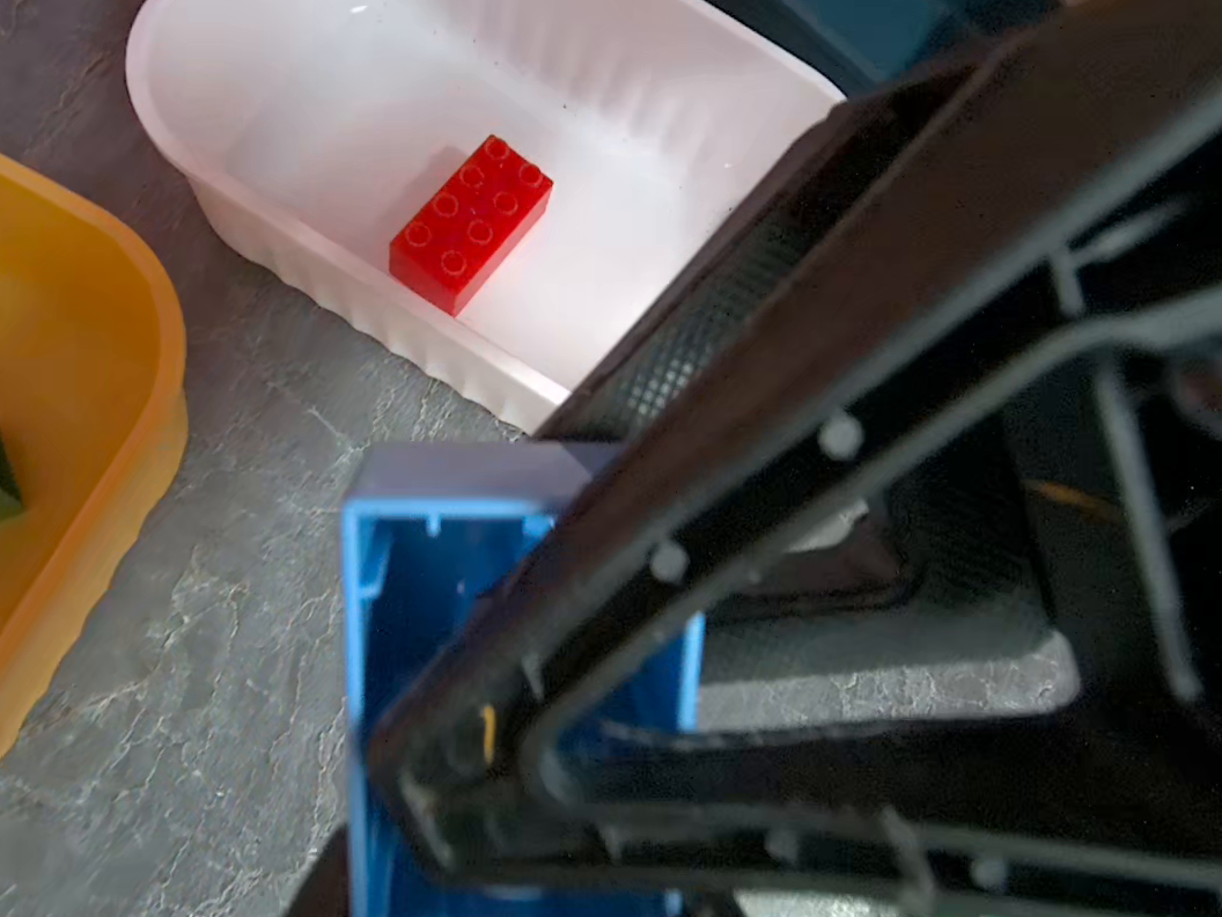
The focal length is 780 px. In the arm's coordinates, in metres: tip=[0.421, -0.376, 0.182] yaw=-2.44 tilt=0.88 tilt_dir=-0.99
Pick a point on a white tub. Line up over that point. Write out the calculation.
White tub: pixel (157, 30)
Spot straight below the gripper: (429, 811)
Offset right in the image ~ -0.098 m
Offset up in the image ~ 0.214 m
Image right, in the arm's axes = (cos(yaw), sin(yaw)) = (cos(-2.44), sin(-2.44)) = (-0.764, -0.645)
Image up, in the arm's axes = (-sin(yaw), cos(yaw)) = (0.645, -0.764)
Move = offset right * image right + offset up * image up = -0.098 * (-0.764, -0.645) + 0.214 * (0.645, -0.764) = (0.213, -0.100) m
Target = tip + move = (0.421, -0.376) + (0.213, -0.100) = (0.634, -0.476) m
Length of the move = sqrt(0.213**2 + (-0.100)**2) = 0.235 m
Lined up already (within 0.02 m)? 0.235 >= 0.02, so no
